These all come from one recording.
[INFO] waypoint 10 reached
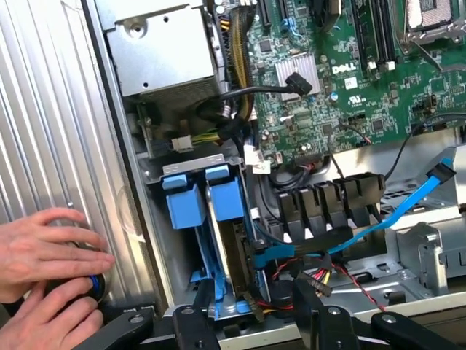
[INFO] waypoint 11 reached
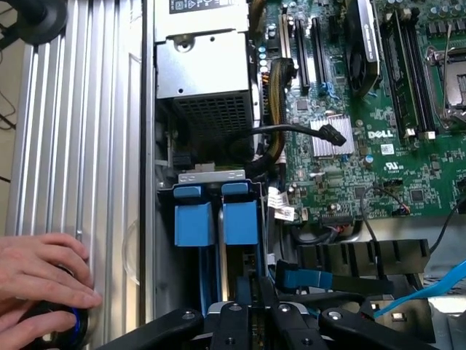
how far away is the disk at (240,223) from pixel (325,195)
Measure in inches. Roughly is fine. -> 7
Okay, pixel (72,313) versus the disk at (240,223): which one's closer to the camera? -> disk at (240,223)
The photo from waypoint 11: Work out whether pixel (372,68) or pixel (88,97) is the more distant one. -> pixel (88,97)
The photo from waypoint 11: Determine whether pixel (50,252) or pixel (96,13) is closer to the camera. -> pixel (50,252)
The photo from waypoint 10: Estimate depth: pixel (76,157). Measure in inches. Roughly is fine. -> 15
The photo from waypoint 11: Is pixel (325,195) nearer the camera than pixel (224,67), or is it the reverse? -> pixel (224,67)
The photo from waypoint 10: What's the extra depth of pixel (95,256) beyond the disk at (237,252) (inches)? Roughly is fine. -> 5
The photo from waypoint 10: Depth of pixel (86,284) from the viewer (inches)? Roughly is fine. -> 13
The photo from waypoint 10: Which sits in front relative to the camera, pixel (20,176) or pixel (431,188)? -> pixel (431,188)
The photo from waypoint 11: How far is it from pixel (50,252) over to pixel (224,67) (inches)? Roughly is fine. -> 11
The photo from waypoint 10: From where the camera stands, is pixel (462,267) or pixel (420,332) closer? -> pixel (420,332)
